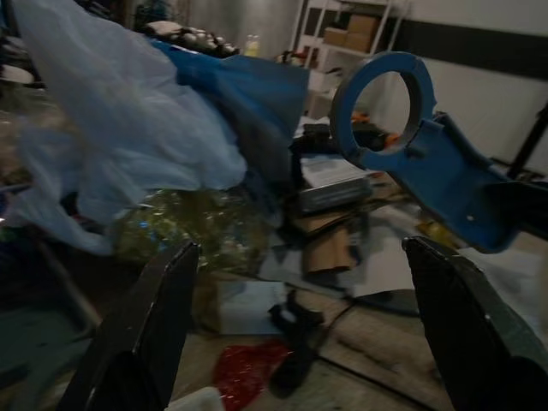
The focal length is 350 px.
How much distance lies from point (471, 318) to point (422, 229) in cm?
37.6

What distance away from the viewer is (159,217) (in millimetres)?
236

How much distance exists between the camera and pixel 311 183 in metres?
0.381

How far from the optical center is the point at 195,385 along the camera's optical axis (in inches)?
8.16

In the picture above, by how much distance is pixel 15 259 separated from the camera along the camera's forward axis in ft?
0.738

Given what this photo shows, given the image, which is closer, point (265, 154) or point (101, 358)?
point (101, 358)

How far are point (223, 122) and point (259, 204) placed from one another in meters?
0.095

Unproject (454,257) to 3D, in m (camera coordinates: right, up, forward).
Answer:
(0.045, -0.013, 0.088)

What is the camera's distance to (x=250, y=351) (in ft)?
0.768

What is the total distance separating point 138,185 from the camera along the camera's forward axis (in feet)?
0.759

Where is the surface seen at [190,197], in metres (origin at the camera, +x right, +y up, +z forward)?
(-0.063, 0.005, 0.253)

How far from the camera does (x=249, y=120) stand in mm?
286

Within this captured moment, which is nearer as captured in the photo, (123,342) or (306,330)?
(123,342)

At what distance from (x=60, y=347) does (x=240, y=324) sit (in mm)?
113

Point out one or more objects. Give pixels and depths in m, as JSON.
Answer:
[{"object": "small red scrap", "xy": [244, 375], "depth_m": 0.217}]

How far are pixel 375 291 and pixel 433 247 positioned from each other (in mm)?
214

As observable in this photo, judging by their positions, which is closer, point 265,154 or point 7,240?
point 7,240

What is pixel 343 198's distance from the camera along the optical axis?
0.367 metres
